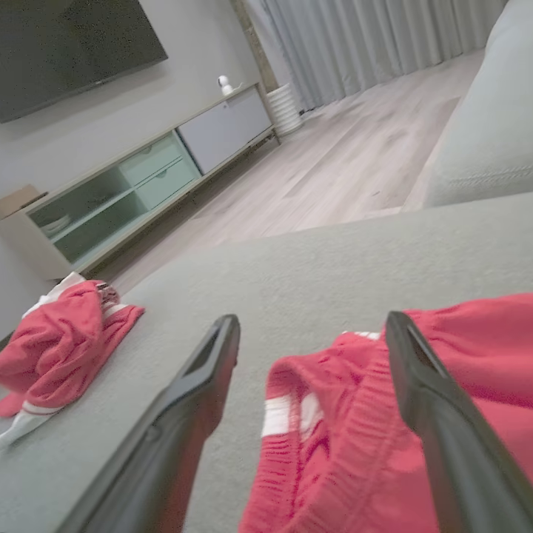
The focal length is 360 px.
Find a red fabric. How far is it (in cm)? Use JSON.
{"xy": [64, 341], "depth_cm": 33.3}
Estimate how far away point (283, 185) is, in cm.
200.6
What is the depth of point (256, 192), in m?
2.101
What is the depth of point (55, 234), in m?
1.752
